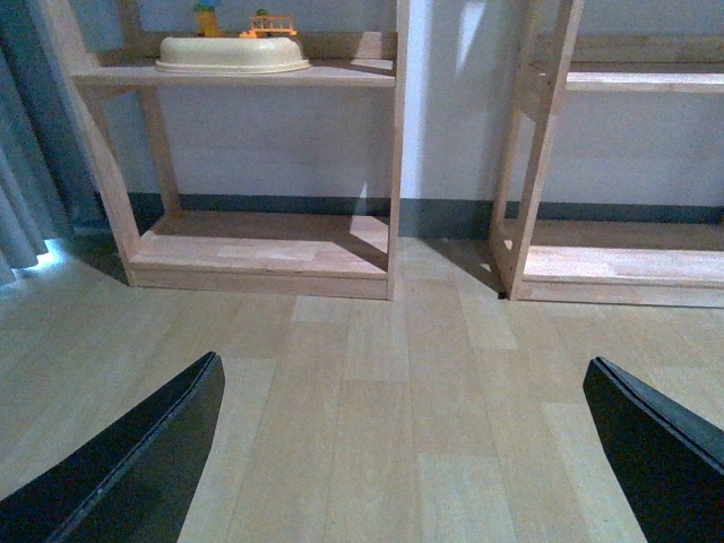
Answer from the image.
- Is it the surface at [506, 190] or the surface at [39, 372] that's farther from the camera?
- the surface at [506, 190]
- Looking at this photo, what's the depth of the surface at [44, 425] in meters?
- 0.698 m
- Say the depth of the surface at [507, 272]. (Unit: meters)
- 1.035 m
